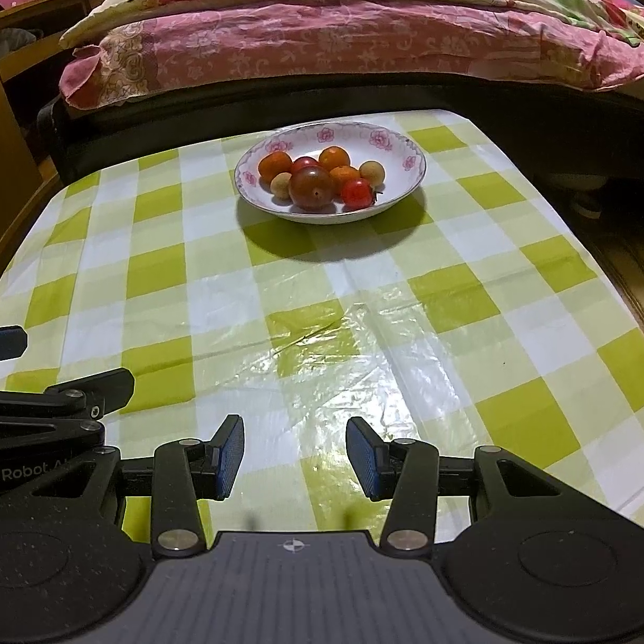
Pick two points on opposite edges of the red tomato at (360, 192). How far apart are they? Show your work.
True size ≈ 2.8 cm
Endpoints: (340, 198), (372, 190)
Size in pixels = √((372 − 340)² + (198 − 190)²) = 33 px
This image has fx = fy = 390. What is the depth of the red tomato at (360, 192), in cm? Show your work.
Depth = focal length × true size / size in pixels = 390 × 2.8 / 33 = 33.1 cm
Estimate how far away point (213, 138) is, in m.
0.46
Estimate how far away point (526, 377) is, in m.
0.22
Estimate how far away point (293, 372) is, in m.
0.25
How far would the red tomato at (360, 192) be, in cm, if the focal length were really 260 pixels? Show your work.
Depth = focal length × true size / size in pixels = 260 × 2.8 / 33 = 22.1 cm
